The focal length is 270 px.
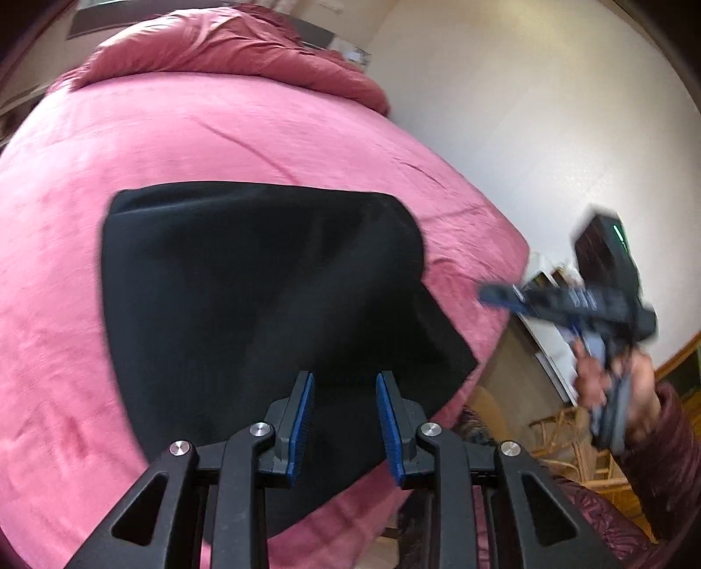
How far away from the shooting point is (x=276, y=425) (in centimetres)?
8.3

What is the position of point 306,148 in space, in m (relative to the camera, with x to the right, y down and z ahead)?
(-0.078, -0.322, 0.483)

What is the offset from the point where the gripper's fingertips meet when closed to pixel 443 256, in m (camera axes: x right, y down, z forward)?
(0.190, -0.126, 0.353)

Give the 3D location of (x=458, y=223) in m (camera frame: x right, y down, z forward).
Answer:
(0.304, -0.218, 0.651)

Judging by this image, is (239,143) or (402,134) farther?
(402,134)

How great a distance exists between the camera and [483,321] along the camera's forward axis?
0.427 metres

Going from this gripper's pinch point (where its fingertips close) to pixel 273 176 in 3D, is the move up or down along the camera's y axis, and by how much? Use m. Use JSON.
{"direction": "up", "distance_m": 0.230}

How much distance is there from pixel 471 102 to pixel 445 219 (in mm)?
1720

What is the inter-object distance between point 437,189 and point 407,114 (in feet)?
5.106

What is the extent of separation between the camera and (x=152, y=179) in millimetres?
256

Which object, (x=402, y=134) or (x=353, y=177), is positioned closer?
(x=353, y=177)

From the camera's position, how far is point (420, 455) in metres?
0.072

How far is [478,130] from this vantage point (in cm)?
150.4

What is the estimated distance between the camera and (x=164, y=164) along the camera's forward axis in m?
0.280

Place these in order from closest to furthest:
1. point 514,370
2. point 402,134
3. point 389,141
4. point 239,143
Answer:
point 239,143 → point 389,141 → point 402,134 → point 514,370

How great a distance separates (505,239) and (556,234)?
1104mm

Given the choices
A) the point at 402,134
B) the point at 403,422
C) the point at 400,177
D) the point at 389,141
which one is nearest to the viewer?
the point at 403,422

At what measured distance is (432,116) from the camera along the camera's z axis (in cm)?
164.0

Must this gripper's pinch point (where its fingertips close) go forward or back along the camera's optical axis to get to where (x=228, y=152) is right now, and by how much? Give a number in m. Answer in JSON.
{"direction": "forward", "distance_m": 0.230}

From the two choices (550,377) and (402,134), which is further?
(550,377)

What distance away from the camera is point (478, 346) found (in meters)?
0.376

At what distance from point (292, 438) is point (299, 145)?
0.555m

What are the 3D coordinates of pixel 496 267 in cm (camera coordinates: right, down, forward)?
(40.0, -9.7, 62.2)

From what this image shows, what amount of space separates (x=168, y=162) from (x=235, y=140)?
14.8cm

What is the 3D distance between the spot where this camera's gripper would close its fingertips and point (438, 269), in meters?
0.365

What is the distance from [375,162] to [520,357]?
1534 millimetres

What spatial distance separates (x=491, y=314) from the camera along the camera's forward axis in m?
0.460
